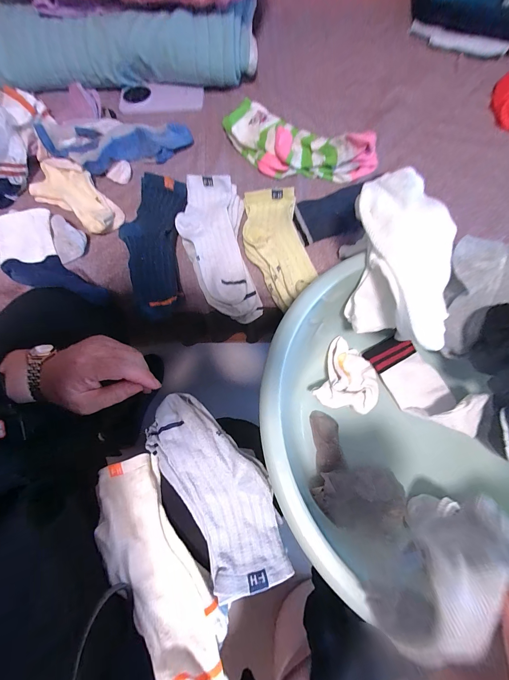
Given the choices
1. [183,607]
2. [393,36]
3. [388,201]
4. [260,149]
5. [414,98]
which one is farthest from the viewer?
[393,36]

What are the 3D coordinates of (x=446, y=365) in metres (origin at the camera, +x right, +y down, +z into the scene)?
(0.302, 0.040, 0.448)

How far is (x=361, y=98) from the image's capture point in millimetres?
549

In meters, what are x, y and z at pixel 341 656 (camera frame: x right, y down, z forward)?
(0.089, 0.326, 0.295)

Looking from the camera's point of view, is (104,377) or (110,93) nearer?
(104,377)

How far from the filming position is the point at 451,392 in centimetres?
43.1

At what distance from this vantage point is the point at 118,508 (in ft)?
0.972

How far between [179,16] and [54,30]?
224 millimetres

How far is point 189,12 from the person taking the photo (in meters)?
0.489

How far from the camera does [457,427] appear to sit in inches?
14.93

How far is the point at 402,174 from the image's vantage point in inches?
12.86

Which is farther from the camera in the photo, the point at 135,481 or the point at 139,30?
the point at 139,30

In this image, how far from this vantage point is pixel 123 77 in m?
0.539

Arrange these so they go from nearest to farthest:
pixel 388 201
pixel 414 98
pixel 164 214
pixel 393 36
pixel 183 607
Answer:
pixel 183 607, pixel 388 201, pixel 164 214, pixel 414 98, pixel 393 36

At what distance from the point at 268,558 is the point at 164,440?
0.151 meters

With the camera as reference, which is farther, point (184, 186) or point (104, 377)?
point (184, 186)

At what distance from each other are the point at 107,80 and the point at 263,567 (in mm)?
804

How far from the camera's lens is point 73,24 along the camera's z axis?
49.6 centimetres

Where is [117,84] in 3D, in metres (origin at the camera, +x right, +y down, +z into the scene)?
(-0.265, -0.492, 0.551)

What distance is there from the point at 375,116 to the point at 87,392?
66.3cm

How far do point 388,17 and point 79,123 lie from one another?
2.329 feet

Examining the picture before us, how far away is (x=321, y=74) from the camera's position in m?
0.560

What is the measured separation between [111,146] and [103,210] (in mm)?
124
